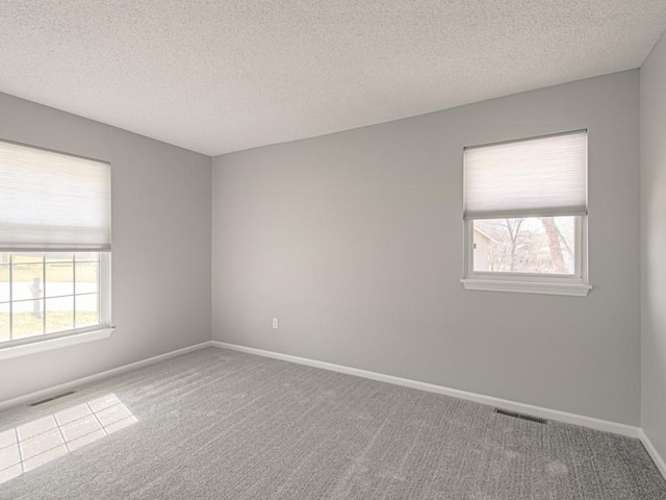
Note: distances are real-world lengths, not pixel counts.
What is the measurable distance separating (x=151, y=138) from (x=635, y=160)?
4561mm

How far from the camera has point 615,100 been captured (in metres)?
2.52

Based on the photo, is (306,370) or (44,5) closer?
(44,5)

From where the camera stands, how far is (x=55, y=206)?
10.4ft

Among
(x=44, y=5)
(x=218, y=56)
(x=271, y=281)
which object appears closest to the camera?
(x=44, y=5)

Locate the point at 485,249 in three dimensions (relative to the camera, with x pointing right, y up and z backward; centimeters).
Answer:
(137, 0, -309)

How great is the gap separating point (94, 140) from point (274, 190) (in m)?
1.88

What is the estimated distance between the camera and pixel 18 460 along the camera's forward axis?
2150mm

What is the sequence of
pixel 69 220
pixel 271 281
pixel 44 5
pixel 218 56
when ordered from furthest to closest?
pixel 271 281, pixel 69 220, pixel 218 56, pixel 44 5

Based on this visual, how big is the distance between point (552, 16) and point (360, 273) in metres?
2.50

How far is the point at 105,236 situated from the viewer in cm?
354

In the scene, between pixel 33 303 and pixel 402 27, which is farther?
pixel 33 303

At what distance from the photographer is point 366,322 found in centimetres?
359

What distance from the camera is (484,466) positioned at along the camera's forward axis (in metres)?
2.12

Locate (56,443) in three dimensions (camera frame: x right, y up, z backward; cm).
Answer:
(-189, -132, -235)

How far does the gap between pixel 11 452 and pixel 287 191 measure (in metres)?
3.18

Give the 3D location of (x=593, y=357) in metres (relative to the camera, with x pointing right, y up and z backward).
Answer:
(1.96, -0.81, -2.59)

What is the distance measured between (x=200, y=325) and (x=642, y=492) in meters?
4.42

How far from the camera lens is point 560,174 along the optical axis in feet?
8.94

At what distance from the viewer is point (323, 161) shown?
3.88 meters

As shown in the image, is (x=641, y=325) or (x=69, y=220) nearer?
(x=641, y=325)

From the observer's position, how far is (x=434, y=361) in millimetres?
3223

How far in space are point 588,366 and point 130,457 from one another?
130 inches
